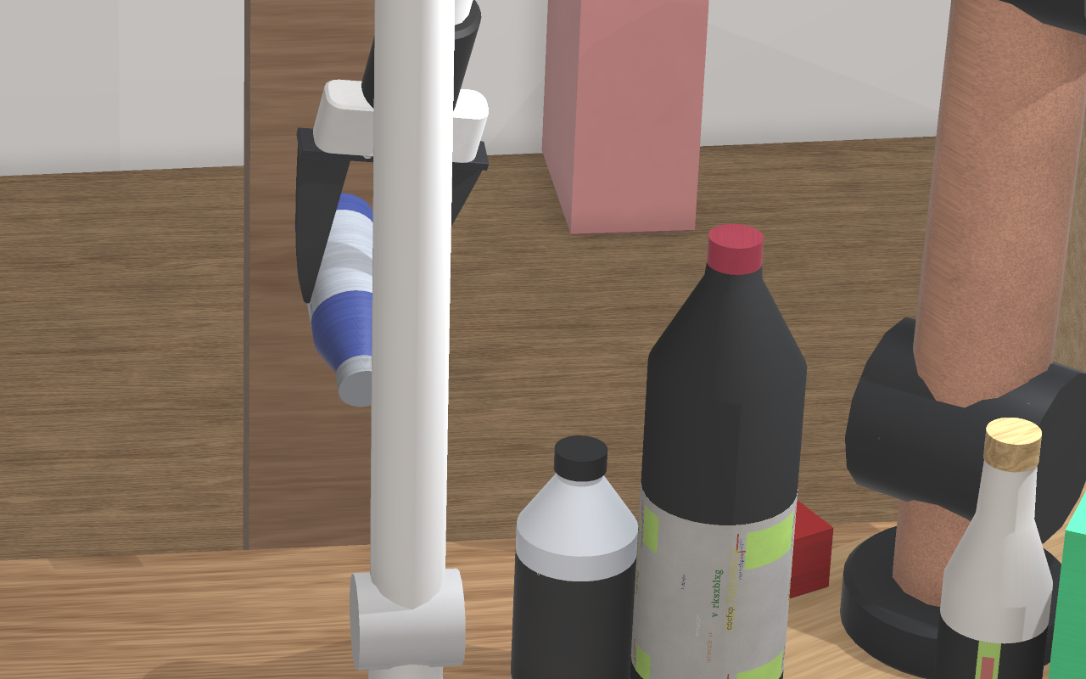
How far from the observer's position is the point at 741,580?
2191mm

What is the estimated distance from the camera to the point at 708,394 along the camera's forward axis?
7.012 ft

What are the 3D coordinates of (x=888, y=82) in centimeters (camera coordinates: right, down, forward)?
(44.6, -33.1, 508.7)

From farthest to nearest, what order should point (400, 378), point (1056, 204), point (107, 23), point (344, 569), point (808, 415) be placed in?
point (107, 23)
point (808, 415)
point (344, 569)
point (1056, 204)
point (400, 378)

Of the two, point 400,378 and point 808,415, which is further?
point 808,415

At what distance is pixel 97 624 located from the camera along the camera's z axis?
7.707 ft

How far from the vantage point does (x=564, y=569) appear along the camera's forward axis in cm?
222.0

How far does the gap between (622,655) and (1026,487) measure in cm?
27.6

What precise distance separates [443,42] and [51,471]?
2.385 meters

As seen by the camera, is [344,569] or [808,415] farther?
[808,415]

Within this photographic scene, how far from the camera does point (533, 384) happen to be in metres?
4.495

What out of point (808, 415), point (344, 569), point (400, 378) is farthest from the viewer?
point (808, 415)

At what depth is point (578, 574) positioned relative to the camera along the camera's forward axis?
2221 millimetres

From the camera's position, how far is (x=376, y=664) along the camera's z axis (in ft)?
6.849

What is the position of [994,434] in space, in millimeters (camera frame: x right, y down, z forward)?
(243, 51, 2118)

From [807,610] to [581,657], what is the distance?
0.201m

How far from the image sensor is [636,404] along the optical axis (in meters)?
4.464

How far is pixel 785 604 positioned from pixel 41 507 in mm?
2094

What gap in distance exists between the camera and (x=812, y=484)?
4318 millimetres

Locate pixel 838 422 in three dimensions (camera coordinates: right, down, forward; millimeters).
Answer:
(333, 93, 4444)

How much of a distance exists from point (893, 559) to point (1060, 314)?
1.958 metres

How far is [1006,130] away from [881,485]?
24.7 cm

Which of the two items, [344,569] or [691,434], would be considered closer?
[691,434]
